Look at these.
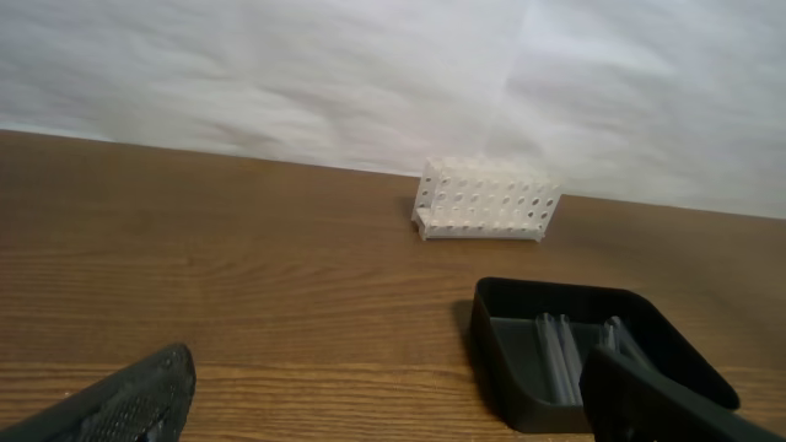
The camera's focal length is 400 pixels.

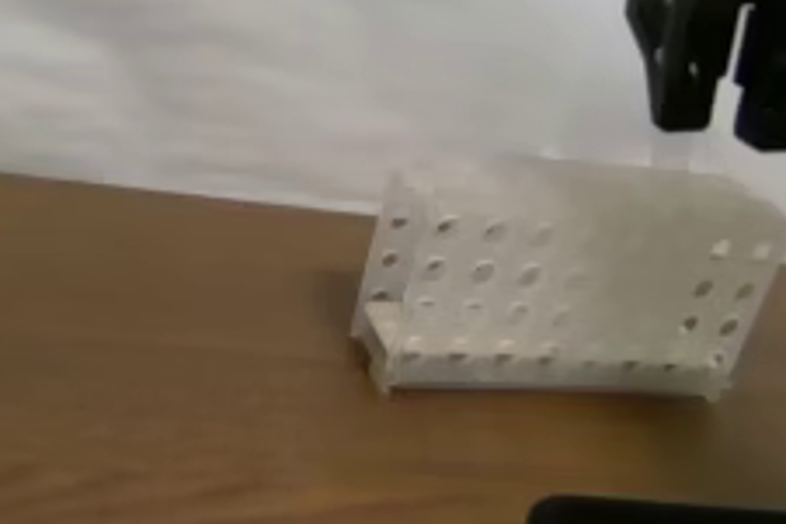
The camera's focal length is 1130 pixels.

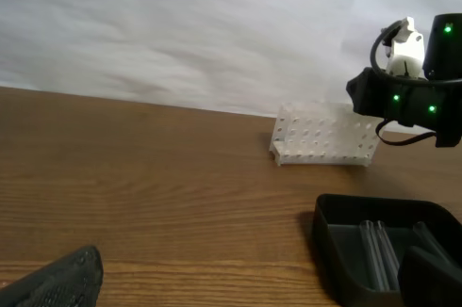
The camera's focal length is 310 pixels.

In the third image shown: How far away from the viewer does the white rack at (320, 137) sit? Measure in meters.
0.495 m
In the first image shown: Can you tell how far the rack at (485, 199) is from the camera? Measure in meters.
0.493 m
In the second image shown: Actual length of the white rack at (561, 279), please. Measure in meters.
0.187 m
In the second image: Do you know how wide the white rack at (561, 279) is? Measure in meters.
0.105 m
